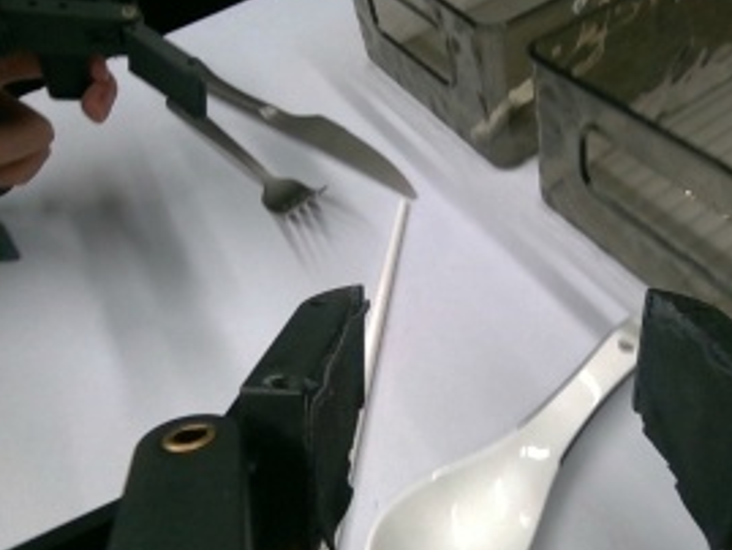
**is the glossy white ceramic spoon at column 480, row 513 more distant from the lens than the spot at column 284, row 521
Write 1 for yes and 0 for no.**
1

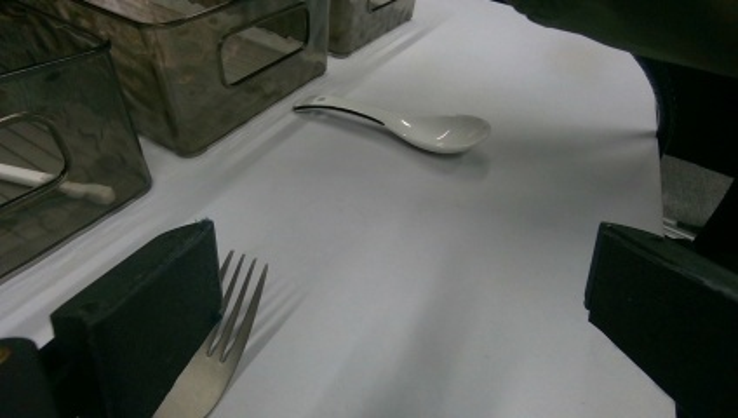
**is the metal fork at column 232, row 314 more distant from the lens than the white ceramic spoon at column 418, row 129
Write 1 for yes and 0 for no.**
0

